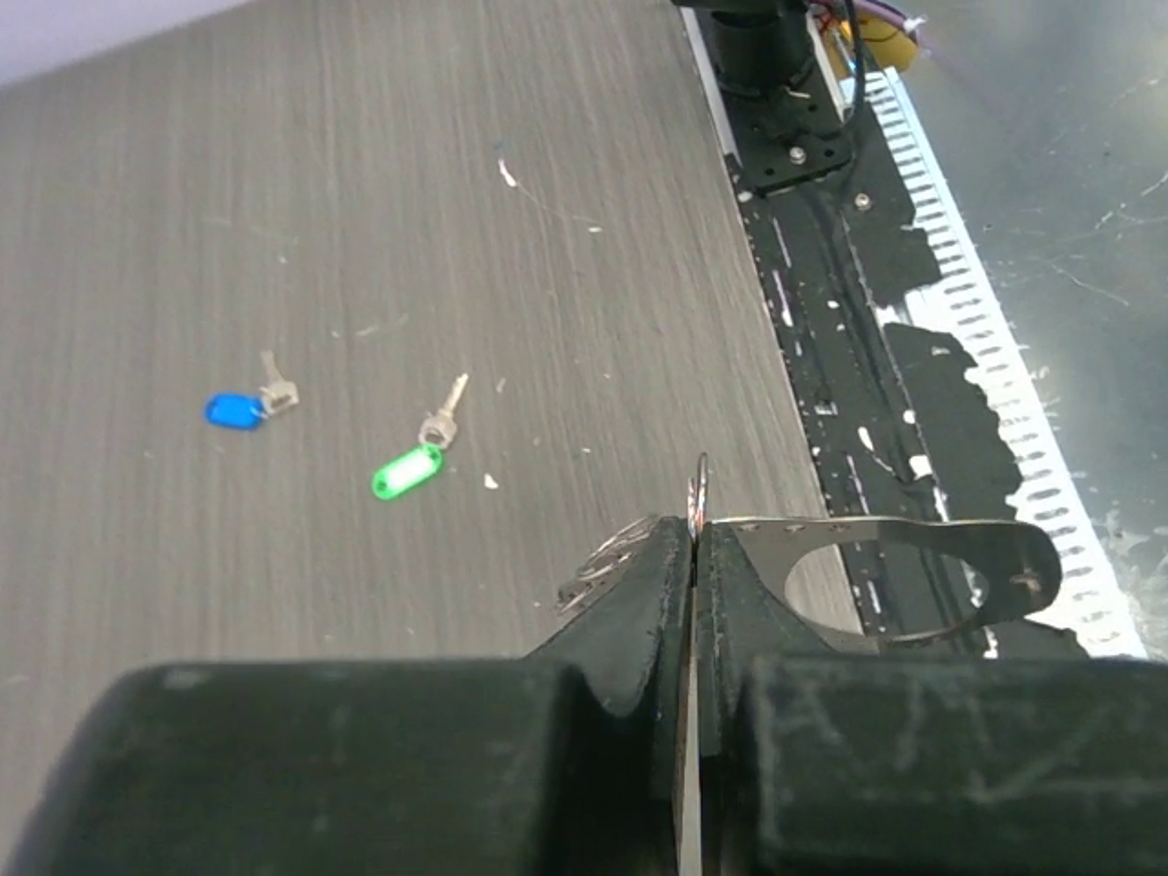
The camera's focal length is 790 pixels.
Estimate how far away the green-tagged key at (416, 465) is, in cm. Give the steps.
Real size ≈ 5.0 cm
Edge pixels: (375, 490), (442, 451)
Size in pixels = sqrt((442 - 375)^2 + (490 - 451)^2) = 78 px
Distance from the camera = focal length * real size / size in pixels = 790 * 5.0 / 78 = 50.6 cm
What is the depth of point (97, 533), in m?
0.523
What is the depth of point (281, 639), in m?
0.471
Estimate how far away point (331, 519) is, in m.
0.494
